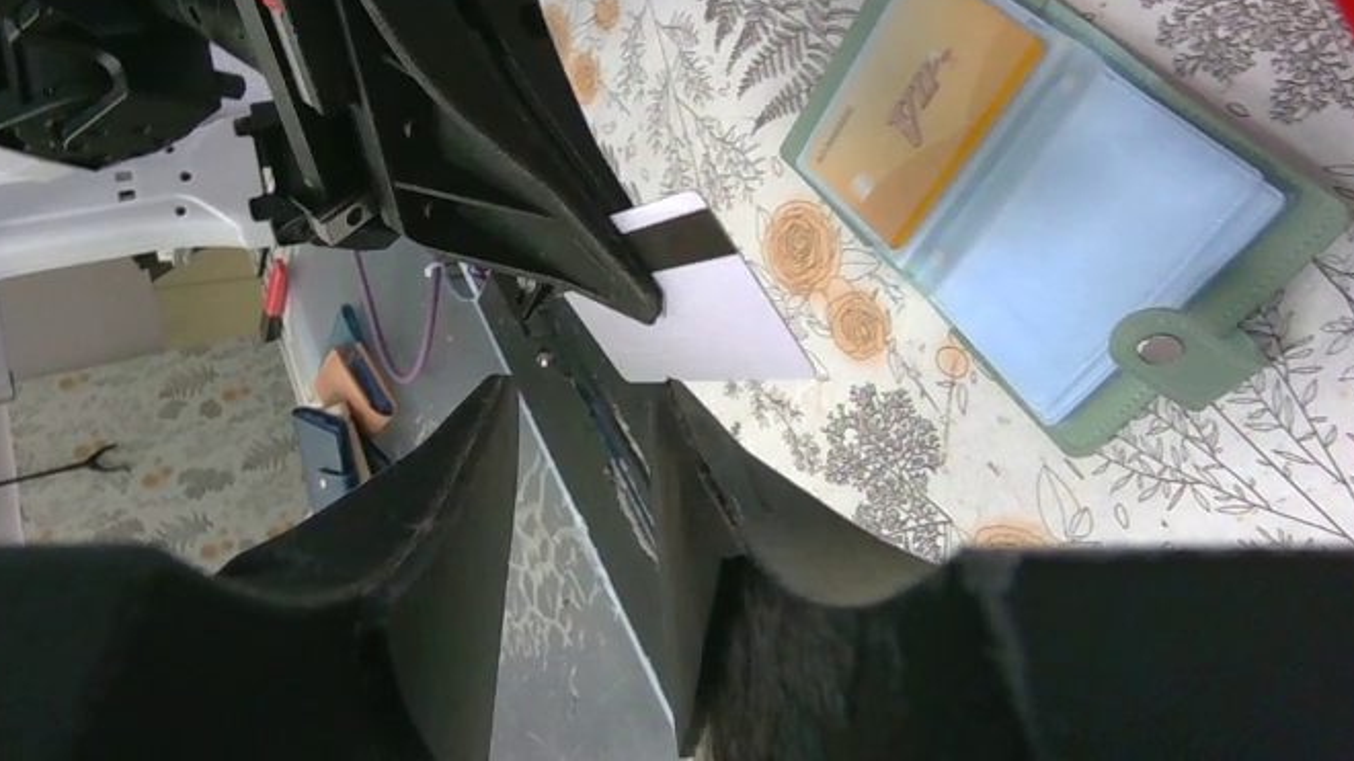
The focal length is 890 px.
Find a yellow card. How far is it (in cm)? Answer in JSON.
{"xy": [952, 54], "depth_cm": 29.2}
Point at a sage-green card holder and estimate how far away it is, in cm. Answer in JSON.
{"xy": [1090, 222], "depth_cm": 26.2}
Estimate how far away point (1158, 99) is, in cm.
24.8
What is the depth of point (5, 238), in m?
0.433
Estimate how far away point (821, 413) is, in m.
0.371
